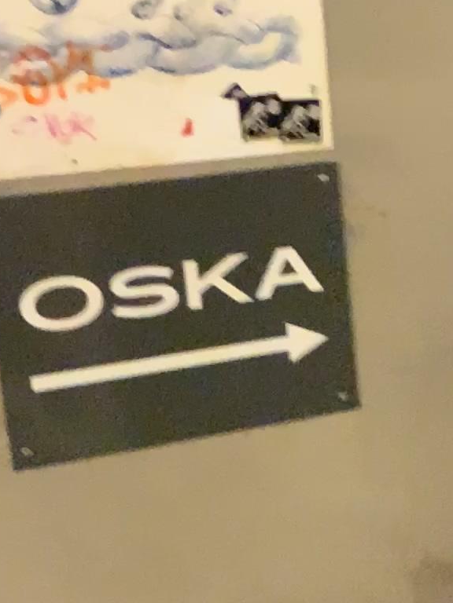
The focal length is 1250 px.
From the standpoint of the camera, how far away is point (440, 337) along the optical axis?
2028mm

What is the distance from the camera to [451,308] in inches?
79.9

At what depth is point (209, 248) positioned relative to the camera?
6.23ft

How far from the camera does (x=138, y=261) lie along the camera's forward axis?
1.87m

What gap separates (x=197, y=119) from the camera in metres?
1.87

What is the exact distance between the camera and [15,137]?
180 cm

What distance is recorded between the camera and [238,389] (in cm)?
194

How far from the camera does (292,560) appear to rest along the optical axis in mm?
1998
